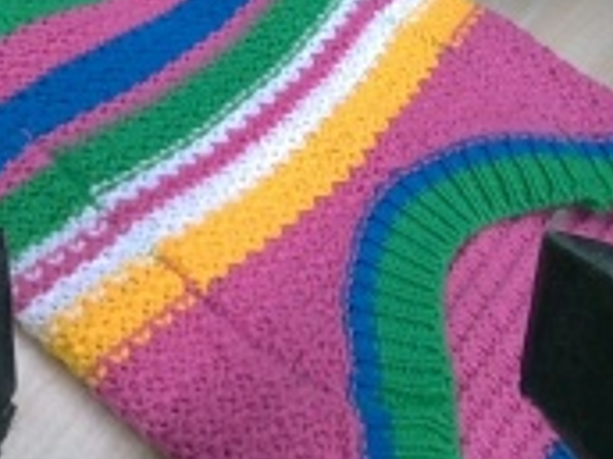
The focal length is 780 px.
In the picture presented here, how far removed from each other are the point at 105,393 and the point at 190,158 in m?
0.063

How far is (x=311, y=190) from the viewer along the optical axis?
0.630 ft

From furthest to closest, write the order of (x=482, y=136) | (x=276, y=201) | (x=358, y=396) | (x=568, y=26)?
(x=568, y=26) > (x=482, y=136) > (x=276, y=201) > (x=358, y=396)

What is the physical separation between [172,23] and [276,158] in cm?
5.1

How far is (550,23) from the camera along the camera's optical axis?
0.263 metres

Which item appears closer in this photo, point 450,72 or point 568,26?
point 450,72

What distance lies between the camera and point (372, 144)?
0.662 ft

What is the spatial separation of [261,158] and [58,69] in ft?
0.179

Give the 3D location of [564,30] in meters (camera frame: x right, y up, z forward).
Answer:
(0.082, 0.064, 0.262)

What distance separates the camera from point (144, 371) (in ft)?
0.502

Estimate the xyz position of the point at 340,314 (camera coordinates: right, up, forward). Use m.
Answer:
(0.007, -0.019, 0.174)

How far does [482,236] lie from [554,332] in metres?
0.107

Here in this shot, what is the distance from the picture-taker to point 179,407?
15.1cm

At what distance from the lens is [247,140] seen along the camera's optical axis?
19.5 cm

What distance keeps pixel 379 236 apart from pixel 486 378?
40 millimetres

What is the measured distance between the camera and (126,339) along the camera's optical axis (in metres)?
0.156

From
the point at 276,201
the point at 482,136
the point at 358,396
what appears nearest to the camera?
the point at 358,396

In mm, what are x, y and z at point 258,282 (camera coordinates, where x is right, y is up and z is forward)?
(-11, -12, 172)

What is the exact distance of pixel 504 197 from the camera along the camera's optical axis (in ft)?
0.679

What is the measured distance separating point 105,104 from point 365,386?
0.296ft

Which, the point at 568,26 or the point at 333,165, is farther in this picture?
the point at 568,26

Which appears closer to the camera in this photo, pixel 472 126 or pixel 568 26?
pixel 472 126

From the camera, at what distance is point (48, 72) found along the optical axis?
0.182m
